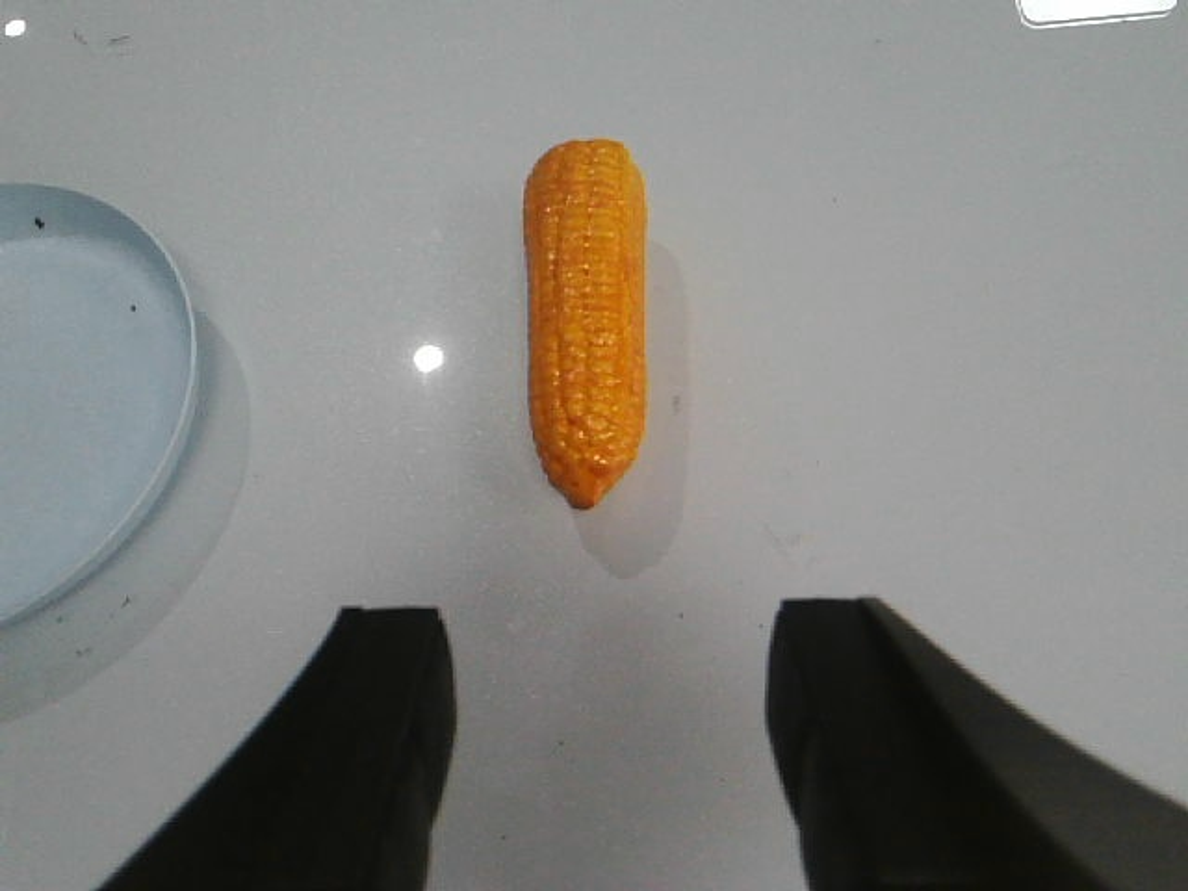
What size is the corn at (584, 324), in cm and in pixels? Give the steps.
Physical size ≈ 12.9 cm
Edge pixels: (584, 142), (584, 507)
Apparent size = 507 − 142 = 365 px
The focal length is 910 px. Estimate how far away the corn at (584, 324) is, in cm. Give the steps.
Depth = focal length × physical size ÷ apparent size = 910 × 12.9 ÷ 365 = 32.2 cm
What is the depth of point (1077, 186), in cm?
34.6
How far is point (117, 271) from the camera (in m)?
0.375
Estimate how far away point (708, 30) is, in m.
0.400
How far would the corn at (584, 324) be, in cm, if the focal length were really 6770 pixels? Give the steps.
Depth = focal length × physical size ÷ apparent size = 6770 × 12.9 ÷ 365 = 239.3 cm
